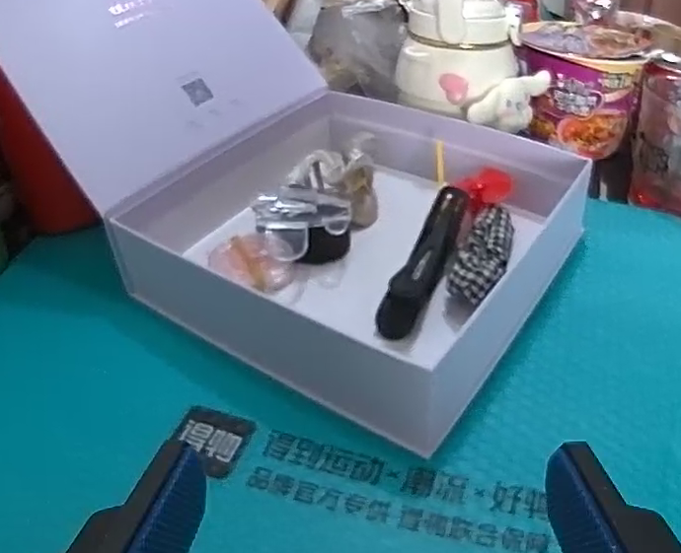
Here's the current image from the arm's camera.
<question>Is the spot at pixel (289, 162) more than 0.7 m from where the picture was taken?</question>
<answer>No.</answer>
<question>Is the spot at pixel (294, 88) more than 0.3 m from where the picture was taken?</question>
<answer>Yes.</answer>
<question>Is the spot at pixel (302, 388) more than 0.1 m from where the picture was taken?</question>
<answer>Yes.</answer>
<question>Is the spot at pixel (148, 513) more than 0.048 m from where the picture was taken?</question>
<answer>Yes.</answer>
